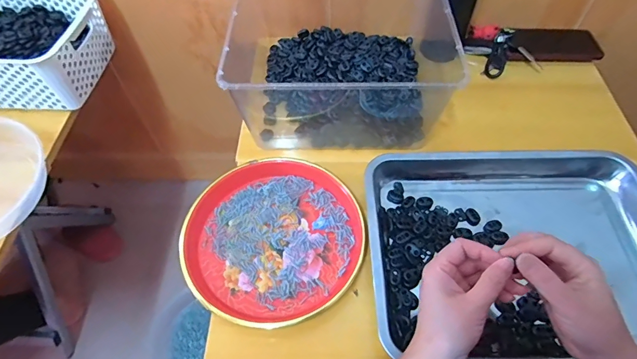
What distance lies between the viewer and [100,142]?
1.064 m

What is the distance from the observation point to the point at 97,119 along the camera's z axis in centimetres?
101.8

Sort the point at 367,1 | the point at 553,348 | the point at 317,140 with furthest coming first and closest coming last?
the point at 367,1, the point at 317,140, the point at 553,348

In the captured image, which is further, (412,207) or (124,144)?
(124,144)

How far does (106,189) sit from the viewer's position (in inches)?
44.90

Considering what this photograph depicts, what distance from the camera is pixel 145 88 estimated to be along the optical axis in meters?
0.873

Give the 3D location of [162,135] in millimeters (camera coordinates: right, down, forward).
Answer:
(-404, -114, 1005)

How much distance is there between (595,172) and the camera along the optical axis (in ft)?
1.892

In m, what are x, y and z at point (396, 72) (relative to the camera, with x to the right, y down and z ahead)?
(0.126, -0.173, 0.624)

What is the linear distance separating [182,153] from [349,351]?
0.806 m

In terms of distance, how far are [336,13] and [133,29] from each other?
0.401 m

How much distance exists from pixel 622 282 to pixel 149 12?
2.858 feet

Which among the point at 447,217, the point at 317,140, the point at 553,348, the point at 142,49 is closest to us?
the point at 553,348

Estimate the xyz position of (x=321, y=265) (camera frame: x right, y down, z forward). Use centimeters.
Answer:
(0.4, 10.5, 47.7)

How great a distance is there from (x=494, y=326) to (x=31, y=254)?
0.844 m

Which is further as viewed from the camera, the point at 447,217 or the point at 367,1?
the point at 367,1

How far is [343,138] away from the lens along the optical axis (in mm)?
579

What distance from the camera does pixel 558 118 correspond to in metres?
0.718

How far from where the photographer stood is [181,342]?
0.869m

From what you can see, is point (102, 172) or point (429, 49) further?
point (102, 172)

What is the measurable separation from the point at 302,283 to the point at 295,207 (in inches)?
4.15

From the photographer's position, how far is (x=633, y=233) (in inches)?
21.02

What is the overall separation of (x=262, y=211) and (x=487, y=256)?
280 millimetres
